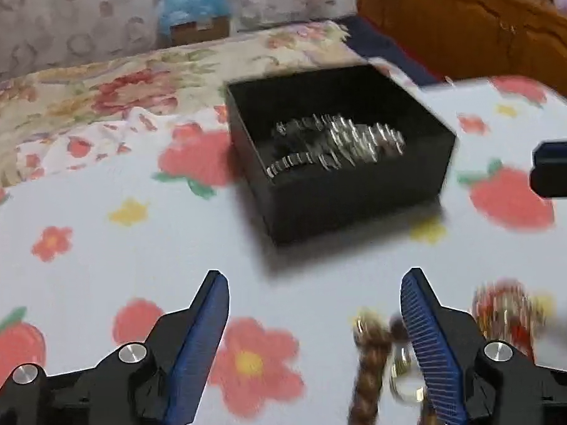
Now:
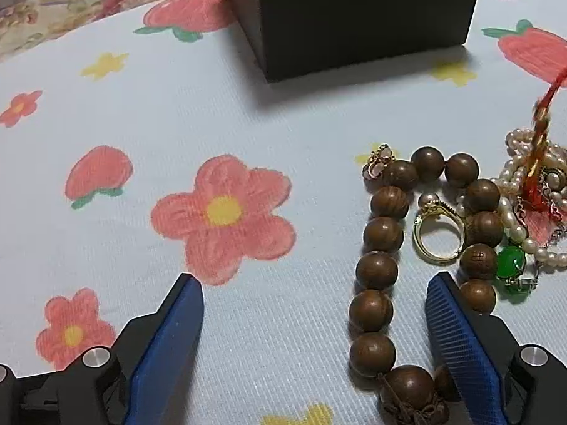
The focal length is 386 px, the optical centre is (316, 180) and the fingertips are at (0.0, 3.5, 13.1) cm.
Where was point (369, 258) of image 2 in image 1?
[357, 402]
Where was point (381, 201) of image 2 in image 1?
[365, 360]
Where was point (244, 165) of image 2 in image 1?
[262, 325]
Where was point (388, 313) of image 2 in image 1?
out of view
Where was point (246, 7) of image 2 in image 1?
[254, 172]
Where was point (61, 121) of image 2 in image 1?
[96, 266]
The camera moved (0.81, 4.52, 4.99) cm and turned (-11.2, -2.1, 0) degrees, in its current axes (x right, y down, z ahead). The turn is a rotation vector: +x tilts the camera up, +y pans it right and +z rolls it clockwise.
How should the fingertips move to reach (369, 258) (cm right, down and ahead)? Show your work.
In image 1: (357, 402)
Lens distortion: too large to triangulate
Depth ≈ 12.1 cm
Right of the camera = (x - centre x) × depth / focal length = (369 - 316) × 12.1 / 386 = 1.7 cm
Down from the camera = (y - centre y) × depth / focal length = (258 - 180) × 12.1 / 386 = 2.4 cm
Offset = (right, down, depth) - fingertips = (1.7, 2.4, 12.1) - (0.0, 3.5, 13.1) = (1.7, -1.1, -1.0) cm
Between the fingers? maybe
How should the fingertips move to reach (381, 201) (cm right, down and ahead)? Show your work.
In image 1: (365, 360)
Lens distortion: too large to triangulate
Depth ≈ 13.5 cm
Right of the camera = (x - centre x) × depth / focal length = (381 - 316) × 13.5 / 386 = 2.3 cm
Down from the camera = (y - centre y) × depth / focal length = (201 - 180) × 13.5 / 386 = 0.7 cm
Offset = (right, down, depth) - fingertips = (2.3, 0.7, 13.5) - (0.0, 3.5, 13.1) = (2.3, -2.8, 0.4) cm
Between the fingers? no
